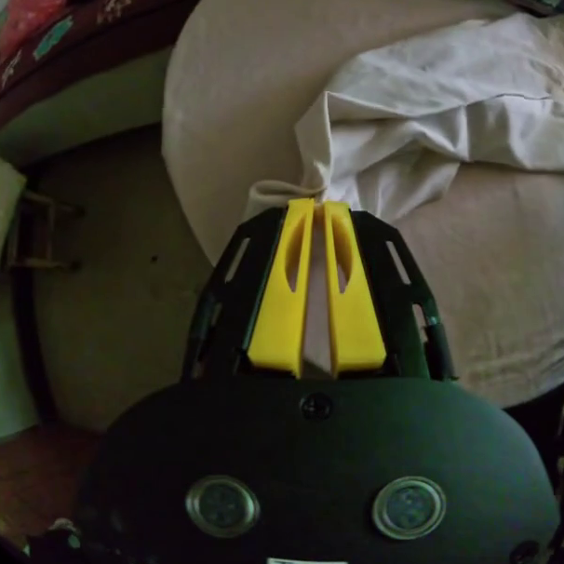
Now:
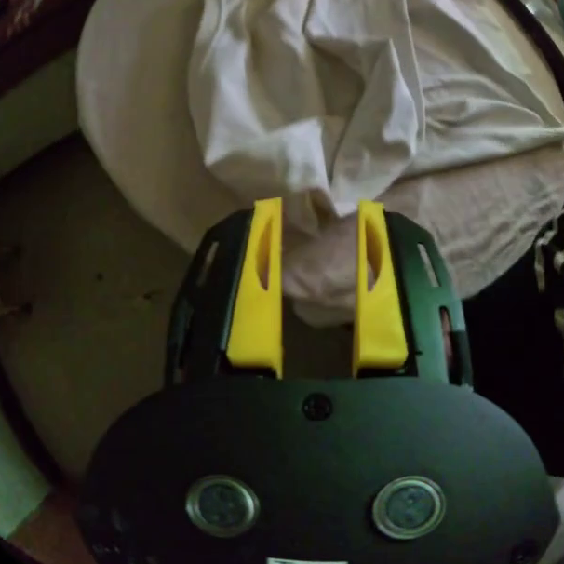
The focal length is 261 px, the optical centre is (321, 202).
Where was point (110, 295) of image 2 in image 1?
[161, 278]
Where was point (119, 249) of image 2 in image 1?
[180, 238]
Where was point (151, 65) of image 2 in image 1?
[245, 103]
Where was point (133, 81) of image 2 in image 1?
[224, 117]
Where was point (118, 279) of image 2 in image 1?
[173, 265]
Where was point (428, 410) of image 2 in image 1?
on the gripper
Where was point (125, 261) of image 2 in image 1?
[183, 251]
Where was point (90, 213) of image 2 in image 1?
[159, 198]
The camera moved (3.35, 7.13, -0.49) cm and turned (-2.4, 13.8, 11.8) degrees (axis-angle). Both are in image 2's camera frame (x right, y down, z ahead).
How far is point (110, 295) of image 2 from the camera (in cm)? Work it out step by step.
Same point in image 1: (161, 278)
Lens distortion: too large to triangulate
Depth ~ 84.9 cm
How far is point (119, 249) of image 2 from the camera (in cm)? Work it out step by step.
Same point in image 1: (180, 238)
Lens distortion: too large to triangulate
Depth ~ 90.1 cm
